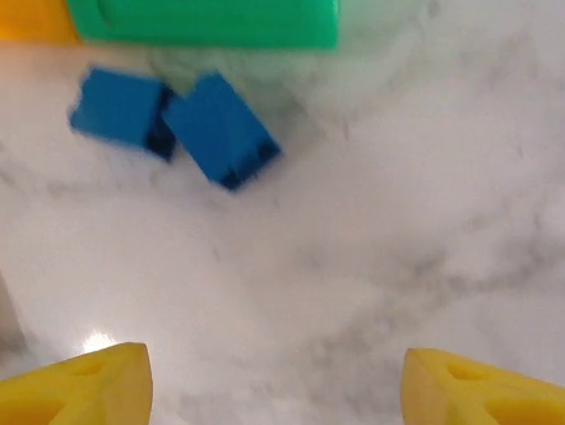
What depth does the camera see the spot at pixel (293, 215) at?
22.8 centimeters
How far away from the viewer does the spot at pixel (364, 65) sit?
23.0 centimeters
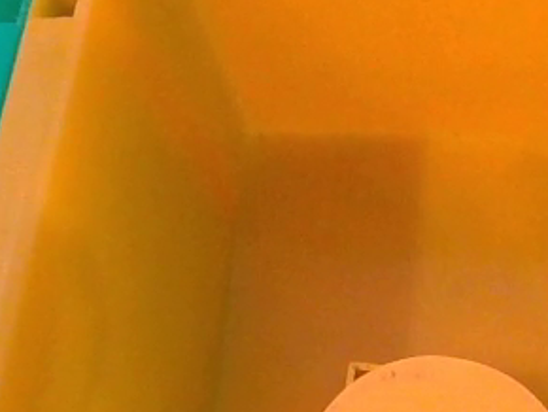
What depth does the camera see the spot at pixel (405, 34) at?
15.4 centimeters
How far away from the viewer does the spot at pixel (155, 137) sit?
14.0 centimeters
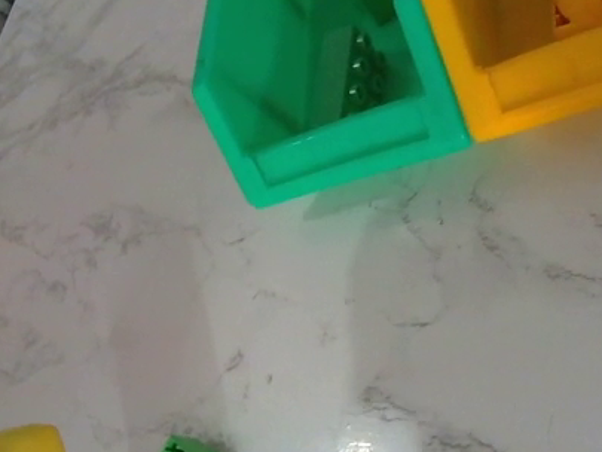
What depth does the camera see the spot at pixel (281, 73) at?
34.3 centimeters
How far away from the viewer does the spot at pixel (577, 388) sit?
20.9 centimeters
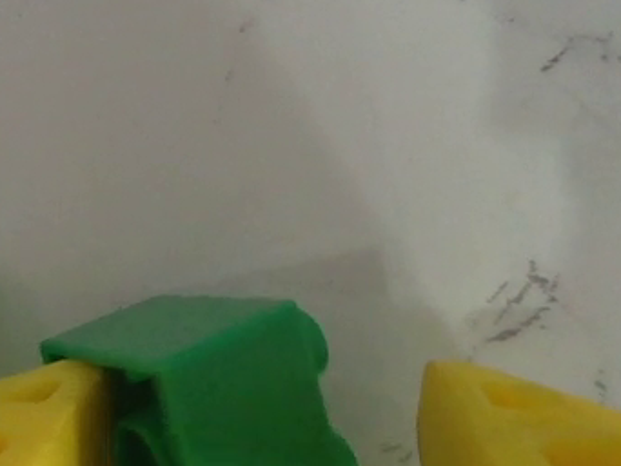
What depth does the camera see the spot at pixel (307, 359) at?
9.0 centimeters
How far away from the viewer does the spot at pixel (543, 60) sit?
10.3 centimeters
